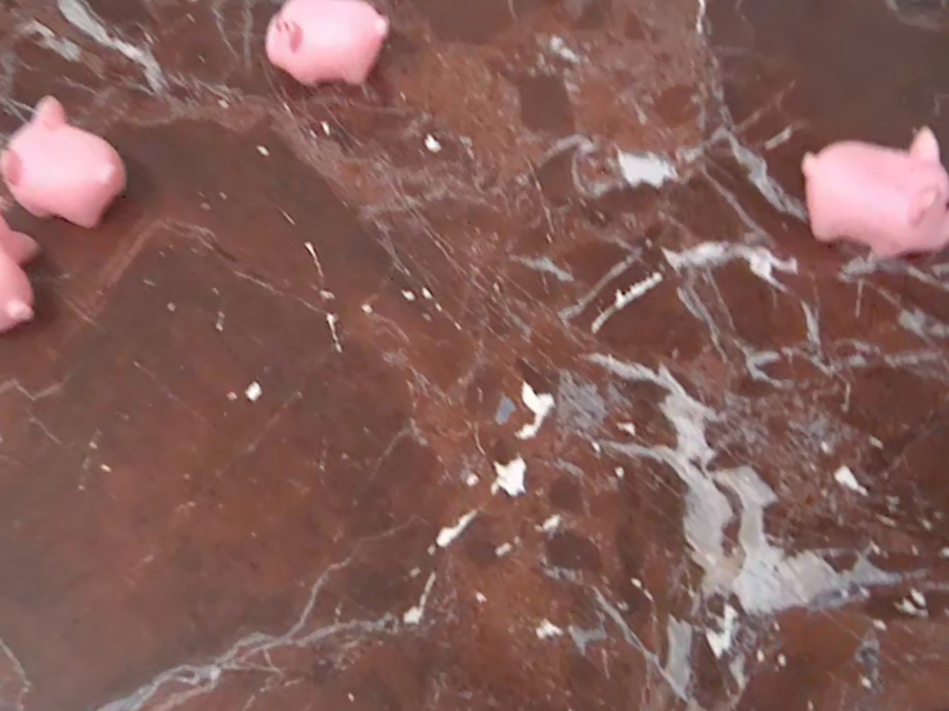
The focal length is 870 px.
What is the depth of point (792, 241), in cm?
29.6
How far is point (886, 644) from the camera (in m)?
0.223
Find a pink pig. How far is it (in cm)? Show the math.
Pixel: (878, 193)
Endpoints: (874, 146), (890, 256)
Size in the image = √((890 - 874)² + (256 - 146)²) = 111 px
Actual size ≈ 3.4 cm
Depth = focal length · actual size / size in the image = 870 · 3.4 / 111 = 26.6 cm
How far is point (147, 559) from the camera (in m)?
0.247
